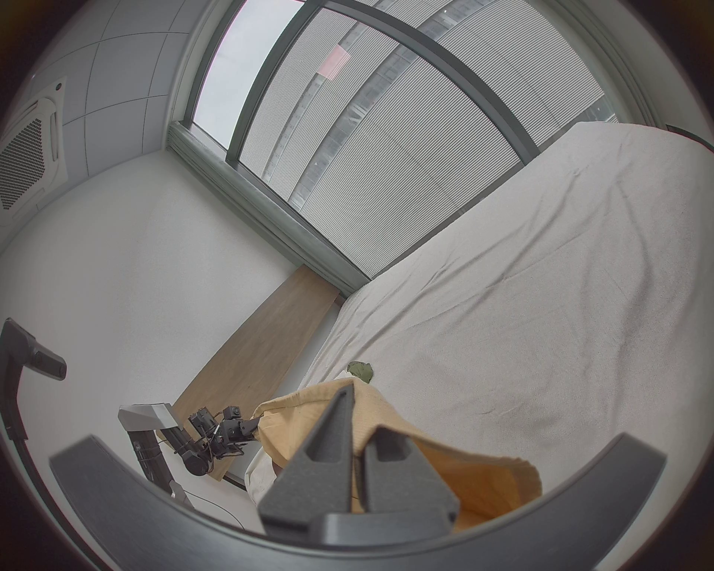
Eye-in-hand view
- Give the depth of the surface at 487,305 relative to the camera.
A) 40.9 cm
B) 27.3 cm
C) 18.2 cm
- A
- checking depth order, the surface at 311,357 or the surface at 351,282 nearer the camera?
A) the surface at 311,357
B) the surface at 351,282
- A
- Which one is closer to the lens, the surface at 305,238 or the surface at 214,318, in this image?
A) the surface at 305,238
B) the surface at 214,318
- B
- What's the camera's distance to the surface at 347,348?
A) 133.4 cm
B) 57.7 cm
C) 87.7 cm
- C
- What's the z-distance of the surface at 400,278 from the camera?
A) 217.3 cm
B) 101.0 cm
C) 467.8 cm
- B
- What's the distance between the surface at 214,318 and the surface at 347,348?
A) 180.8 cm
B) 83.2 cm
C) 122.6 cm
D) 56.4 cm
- B
